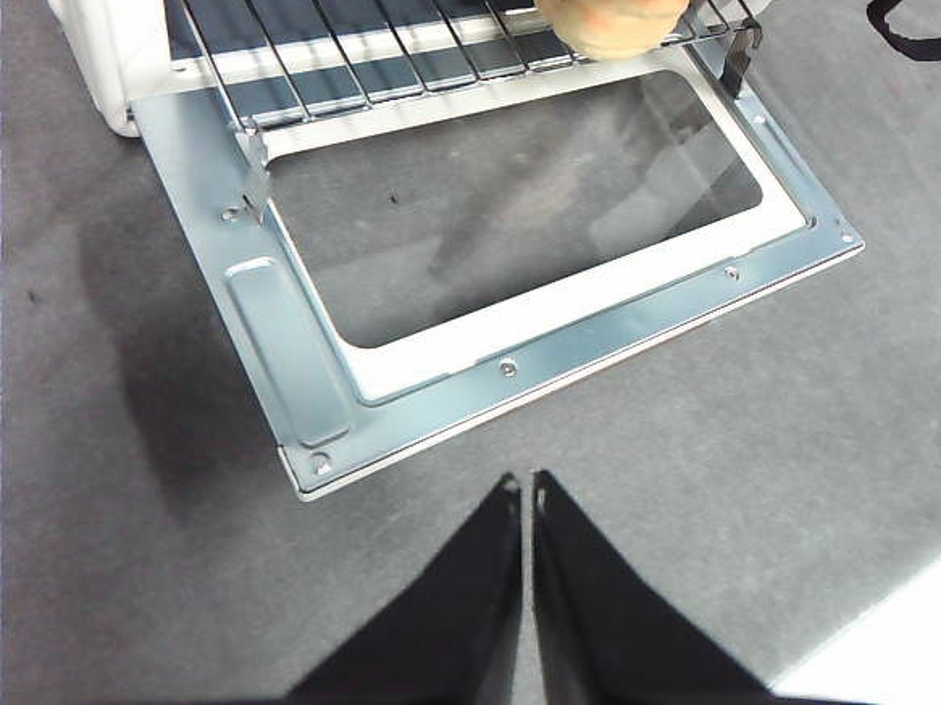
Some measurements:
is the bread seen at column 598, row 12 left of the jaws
no

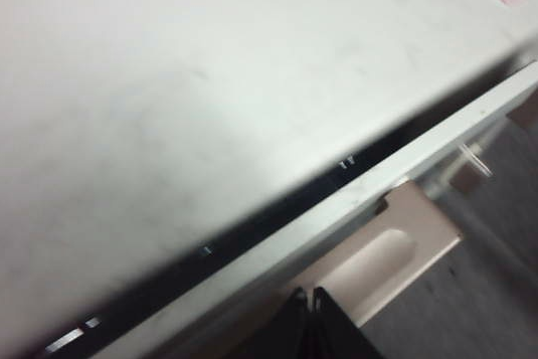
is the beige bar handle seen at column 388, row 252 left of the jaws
no

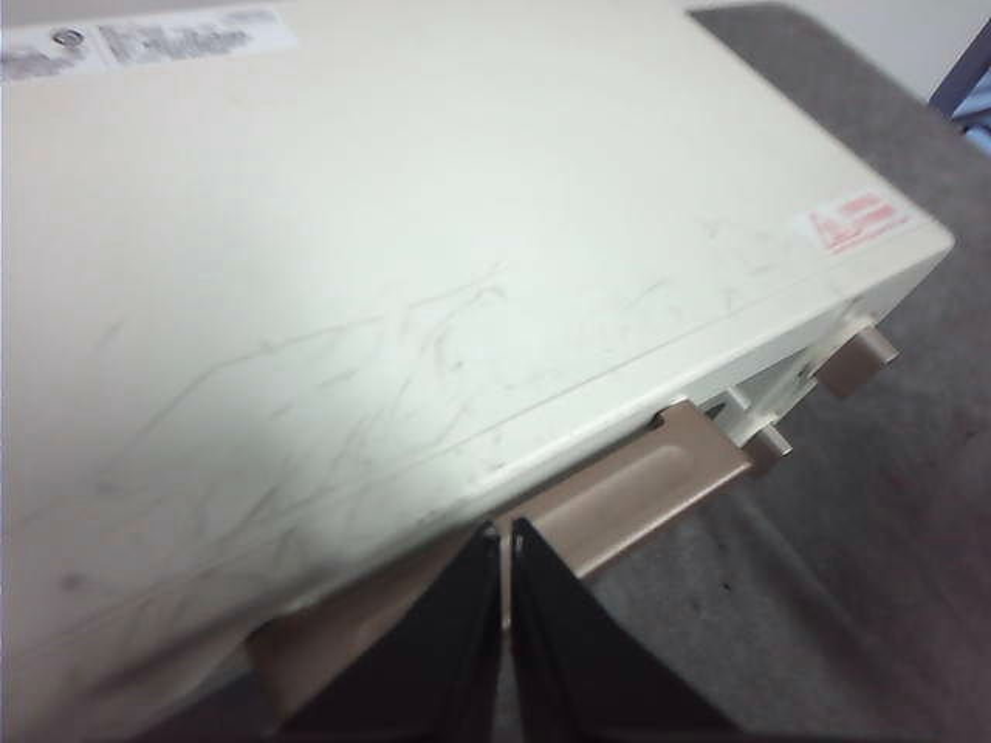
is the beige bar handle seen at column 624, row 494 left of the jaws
no

